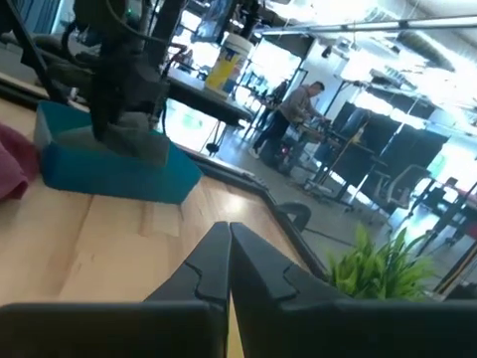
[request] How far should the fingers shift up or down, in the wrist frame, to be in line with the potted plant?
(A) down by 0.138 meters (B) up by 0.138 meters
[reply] A
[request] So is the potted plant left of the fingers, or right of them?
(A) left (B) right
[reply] B
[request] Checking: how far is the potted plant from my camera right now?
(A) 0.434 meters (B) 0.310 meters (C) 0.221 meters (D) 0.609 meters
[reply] B
